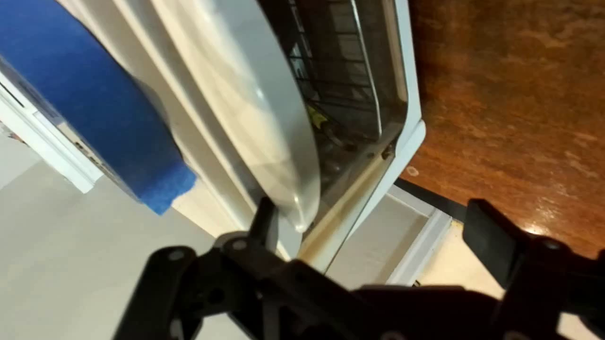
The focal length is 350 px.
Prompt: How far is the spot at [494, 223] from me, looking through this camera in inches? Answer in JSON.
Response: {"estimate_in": 5.4}

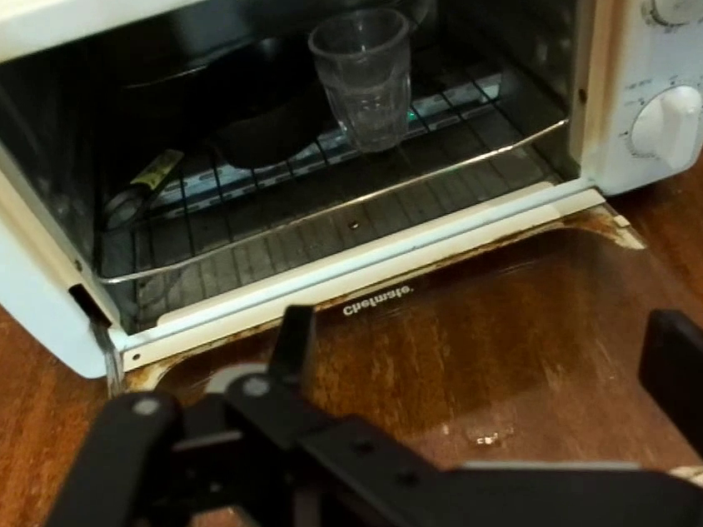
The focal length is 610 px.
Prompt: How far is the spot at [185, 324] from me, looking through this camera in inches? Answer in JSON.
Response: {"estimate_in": 12.8}

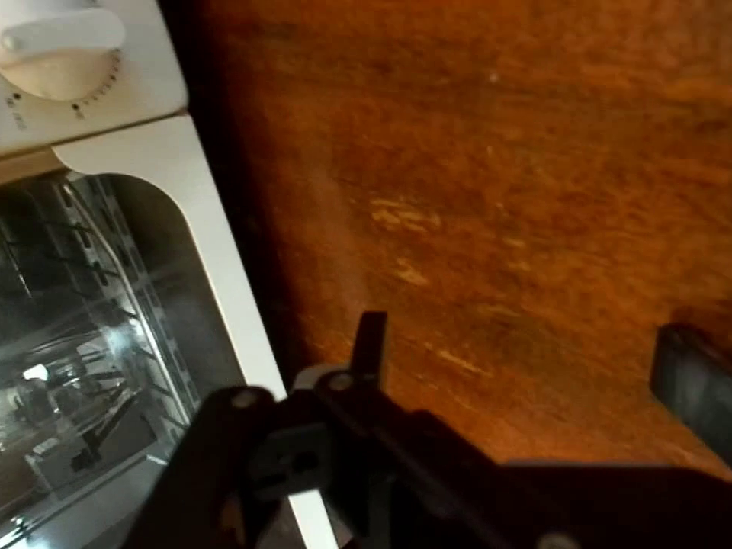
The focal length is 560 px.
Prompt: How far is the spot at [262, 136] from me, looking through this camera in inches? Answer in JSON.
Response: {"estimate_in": 9.8}

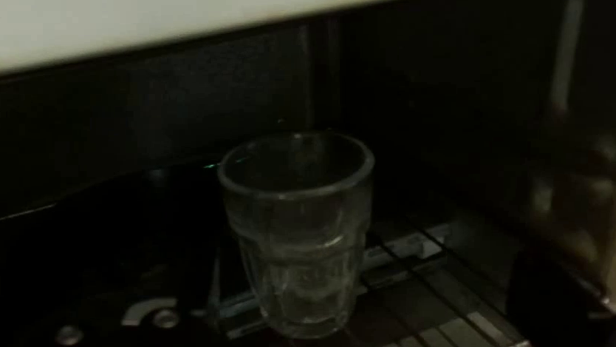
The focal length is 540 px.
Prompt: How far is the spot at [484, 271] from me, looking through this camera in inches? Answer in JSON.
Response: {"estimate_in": 10.2}

